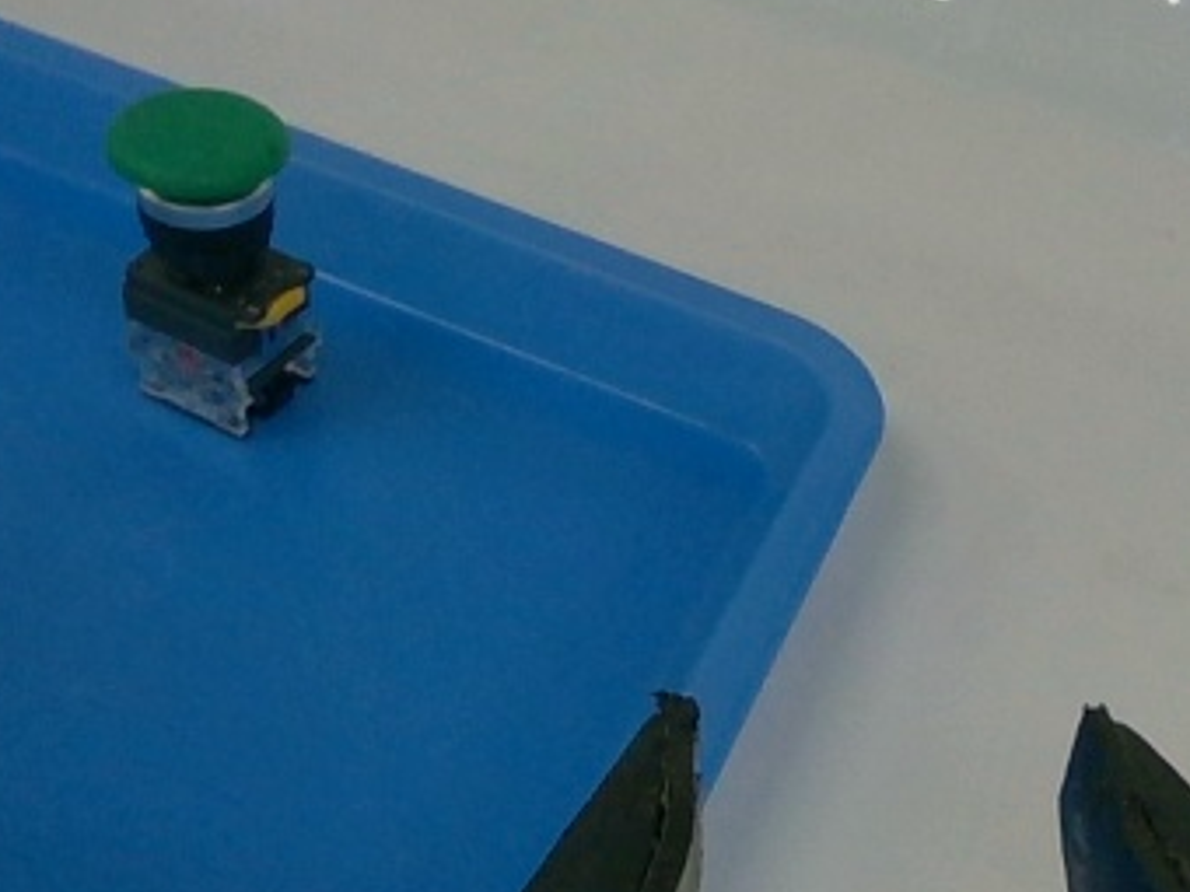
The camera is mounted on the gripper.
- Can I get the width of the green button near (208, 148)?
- Around 0.036 metres
